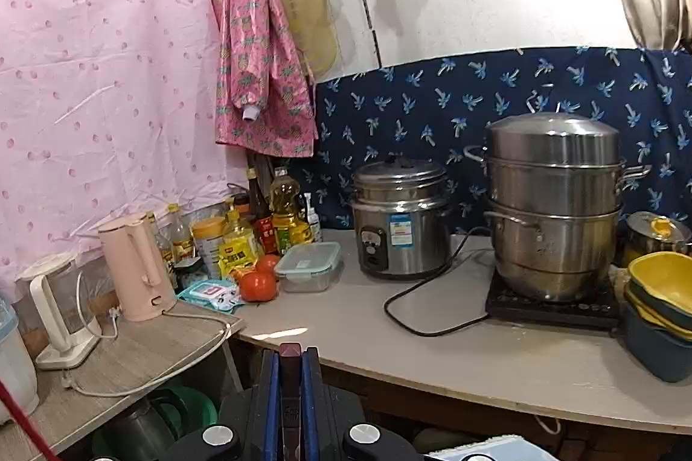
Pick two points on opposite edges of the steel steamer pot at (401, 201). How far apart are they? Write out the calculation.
Physical span ≈ 21.4 cm
Opposite edges: (354, 218), (445, 217)
Span in the image = √((445 - 354)² + (218 - 217)²) = 91 px
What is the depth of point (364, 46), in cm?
103.2
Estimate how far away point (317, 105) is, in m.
1.123
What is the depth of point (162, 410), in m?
0.808
